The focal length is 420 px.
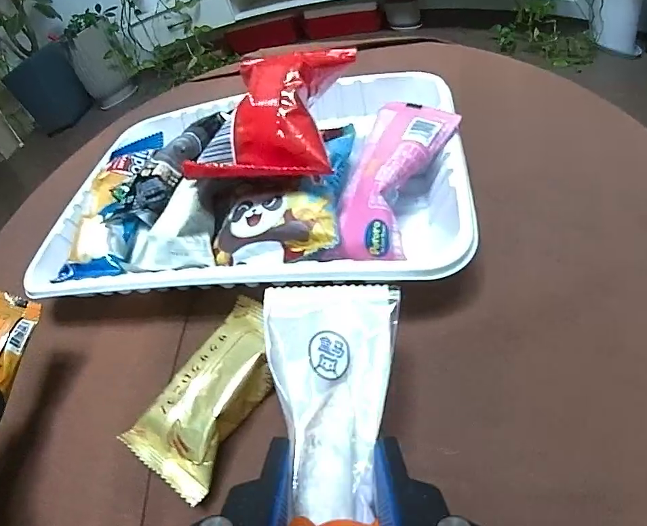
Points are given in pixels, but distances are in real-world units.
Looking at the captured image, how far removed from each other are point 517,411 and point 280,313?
101mm

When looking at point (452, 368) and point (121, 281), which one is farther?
point (121, 281)

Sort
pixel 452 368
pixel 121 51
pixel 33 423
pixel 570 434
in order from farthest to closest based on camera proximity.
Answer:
pixel 121 51, pixel 33 423, pixel 452 368, pixel 570 434

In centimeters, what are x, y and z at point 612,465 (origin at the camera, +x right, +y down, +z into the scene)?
(11.1, 7.1, 11.6)

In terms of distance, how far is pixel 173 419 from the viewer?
0.146 metres

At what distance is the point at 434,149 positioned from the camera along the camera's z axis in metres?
0.212

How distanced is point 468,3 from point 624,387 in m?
1.981

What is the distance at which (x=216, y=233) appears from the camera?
0.221 meters

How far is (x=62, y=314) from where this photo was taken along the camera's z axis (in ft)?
0.796

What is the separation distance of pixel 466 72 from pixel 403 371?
0.295m

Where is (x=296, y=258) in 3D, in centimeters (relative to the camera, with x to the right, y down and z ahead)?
(-1.3, -0.2, 19.4)

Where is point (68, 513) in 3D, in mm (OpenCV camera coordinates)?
(-129, 116, 150)

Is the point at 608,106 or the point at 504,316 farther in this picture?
the point at 608,106

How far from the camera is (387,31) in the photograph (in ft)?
5.650

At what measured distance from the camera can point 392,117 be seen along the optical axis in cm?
22.9

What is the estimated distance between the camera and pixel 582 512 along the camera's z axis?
0.357ft

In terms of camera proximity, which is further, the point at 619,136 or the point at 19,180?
the point at 19,180

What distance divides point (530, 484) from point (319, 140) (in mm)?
177

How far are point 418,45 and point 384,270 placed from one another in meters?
0.332

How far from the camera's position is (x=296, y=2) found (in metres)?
1.652

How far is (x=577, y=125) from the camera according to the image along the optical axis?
0.844 ft

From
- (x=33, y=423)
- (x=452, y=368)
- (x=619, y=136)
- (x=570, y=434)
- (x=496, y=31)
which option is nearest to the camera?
(x=570, y=434)

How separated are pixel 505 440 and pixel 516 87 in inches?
11.50
